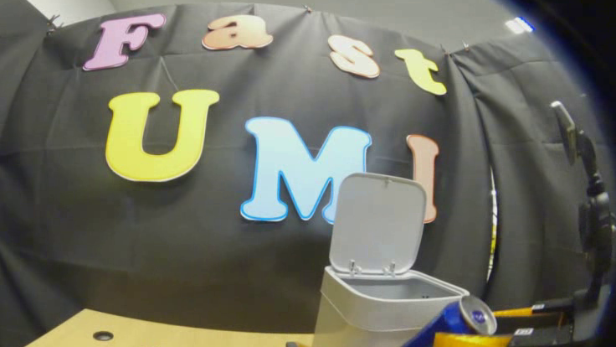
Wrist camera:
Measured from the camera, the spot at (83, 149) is 62 centimeters away.
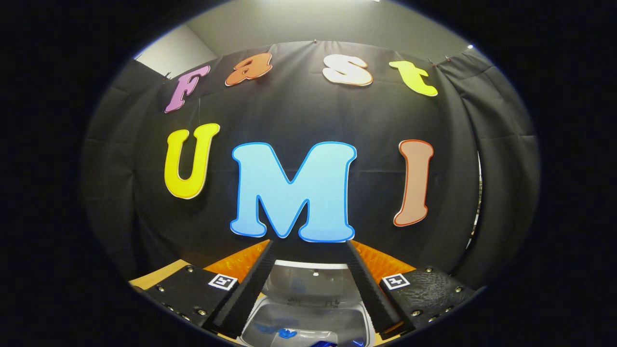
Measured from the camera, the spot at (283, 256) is 40 centimeters away.
